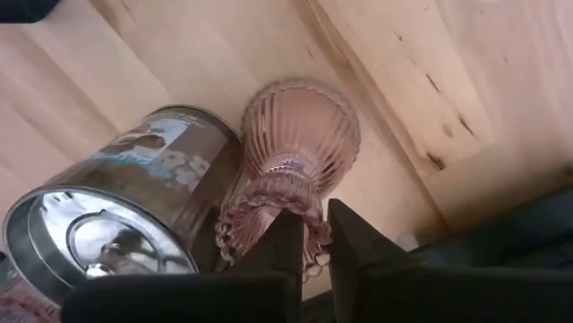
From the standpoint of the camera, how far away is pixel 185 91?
164 millimetres

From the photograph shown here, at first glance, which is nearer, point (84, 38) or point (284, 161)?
point (284, 161)

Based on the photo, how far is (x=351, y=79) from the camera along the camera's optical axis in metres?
0.154

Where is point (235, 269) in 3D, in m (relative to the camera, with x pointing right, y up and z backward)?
(-0.010, -0.022, -0.060)

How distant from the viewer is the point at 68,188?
0.288ft

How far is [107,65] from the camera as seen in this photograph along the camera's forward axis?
6.33 inches

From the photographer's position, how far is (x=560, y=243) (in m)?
0.157

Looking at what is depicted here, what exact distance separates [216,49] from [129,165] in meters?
0.081

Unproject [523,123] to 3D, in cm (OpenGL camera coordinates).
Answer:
(13.1, 2.2, -15.8)

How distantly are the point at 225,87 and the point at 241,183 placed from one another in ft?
0.185

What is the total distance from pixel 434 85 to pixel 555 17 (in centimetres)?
5.7

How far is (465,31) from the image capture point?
0.140 m

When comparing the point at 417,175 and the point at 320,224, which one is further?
the point at 417,175

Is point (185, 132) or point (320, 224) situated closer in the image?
point (320, 224)

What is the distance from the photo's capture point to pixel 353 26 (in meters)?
0.142

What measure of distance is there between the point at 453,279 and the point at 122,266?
0.101 metres

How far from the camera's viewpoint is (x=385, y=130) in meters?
0.166

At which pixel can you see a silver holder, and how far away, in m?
(117, 215), 0.093 m
